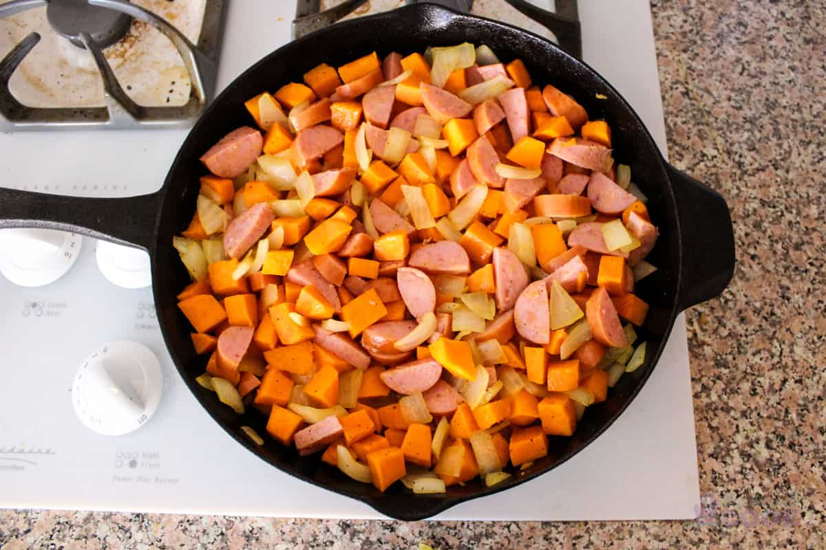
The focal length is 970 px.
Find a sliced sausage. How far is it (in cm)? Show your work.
Pixel: (413, 376)
Opposite edges: (381, 381), (441, 370)
Apparent span = √((441 − 381)² + (381 − 370)²) = 61 px
Physical span ≈ 3.6 cm
Depth = focal length × physical span ÷ apparent span = 970 × 3.6 ÷ 61 = 57.2 cm
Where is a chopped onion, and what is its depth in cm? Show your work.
Pixel: (316, 413)
Opposite edges: (286, 408), (346, 414)
Apparent span = √((346 − 286)² + (414 − 408)²) = 60 px
Physical span ≈ 3.6 cm
Depth = focal length × physical span ÷ apparent span = 970 × 3.6 ÷ 60 = 58.2 cm
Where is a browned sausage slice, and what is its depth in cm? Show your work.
Pixel: (234, 152)
Opposite edges: (208, 168), (260, 135)
Apparent span = √((260 − 208)² + (168 − 135)²) = 62 px
Physical span ≈ 4.0 cm
Depth = focal length × physical span ÷ apparent span = 970 × 4.0 ÷ 62 = 62.6 cm
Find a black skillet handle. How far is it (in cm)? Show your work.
Pixel: (702, 239)
Opposite edges: (695, 180), (709, 298)
Apparent span = √((709 − 695)² + (298 − 180)²) = 119 px
Physical span ≈ 7.2 cm
Depth = focal length × physical span ÷ apparent span = 970 × 7.2 ÷ 119 = 58.7 cm
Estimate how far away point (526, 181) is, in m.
0.61
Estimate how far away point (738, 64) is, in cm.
69.8
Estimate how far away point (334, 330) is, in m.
0.59
